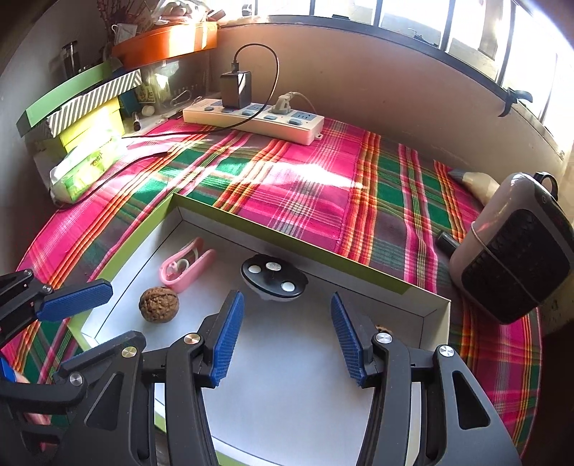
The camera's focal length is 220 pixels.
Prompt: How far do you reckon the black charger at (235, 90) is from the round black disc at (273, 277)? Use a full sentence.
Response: The real-world distance between the black charger at (235, 90) and the round black disc at (273, 277) is approximately 0.313m.

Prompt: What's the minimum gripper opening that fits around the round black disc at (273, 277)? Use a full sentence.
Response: A grasp on the round black disc at (273, 277) requires a jaw opening of about 0.045m.

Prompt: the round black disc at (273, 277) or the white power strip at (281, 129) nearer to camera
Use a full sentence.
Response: Looking at the round black disc at (273, 277) and the white power strip at (281, 129), what sits nearer the lens is the round black disc.

